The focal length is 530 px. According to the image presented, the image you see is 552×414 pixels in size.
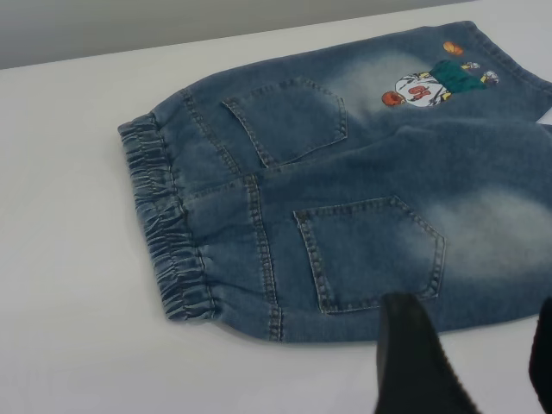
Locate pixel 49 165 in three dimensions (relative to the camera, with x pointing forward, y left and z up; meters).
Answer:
(0.566, 0.246, 0.051)

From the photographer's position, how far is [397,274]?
0.487 meters

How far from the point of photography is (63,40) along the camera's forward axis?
705mm

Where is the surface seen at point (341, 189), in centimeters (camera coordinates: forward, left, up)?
(53.5, -6.0, 2.4)

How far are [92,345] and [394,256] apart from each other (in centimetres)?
27.8

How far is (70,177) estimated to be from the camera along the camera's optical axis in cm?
55.5

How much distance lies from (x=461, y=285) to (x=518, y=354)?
2.89 inches

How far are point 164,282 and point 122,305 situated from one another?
0.042 meters

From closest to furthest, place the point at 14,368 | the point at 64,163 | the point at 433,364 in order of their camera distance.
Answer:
the point at 433,364, the point at 14,368, the point at 64,163

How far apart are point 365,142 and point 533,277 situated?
221mm

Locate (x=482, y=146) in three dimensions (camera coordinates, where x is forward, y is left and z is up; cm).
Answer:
(56.0, -21.1, 7.1)

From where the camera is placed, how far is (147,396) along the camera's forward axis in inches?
16.61

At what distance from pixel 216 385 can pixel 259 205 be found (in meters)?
0.171

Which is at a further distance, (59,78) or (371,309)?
(59,78)

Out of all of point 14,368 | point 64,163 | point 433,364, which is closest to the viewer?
point 433,364

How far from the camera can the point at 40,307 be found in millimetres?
463

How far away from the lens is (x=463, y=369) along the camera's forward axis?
44.6 cm

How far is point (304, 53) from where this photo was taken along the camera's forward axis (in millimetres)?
688

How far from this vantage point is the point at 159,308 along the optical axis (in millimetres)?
467

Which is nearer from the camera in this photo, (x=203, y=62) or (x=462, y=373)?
(x=462, y=373)

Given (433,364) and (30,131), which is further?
(30,131)

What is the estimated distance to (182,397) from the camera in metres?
0.422

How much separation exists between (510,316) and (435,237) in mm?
95
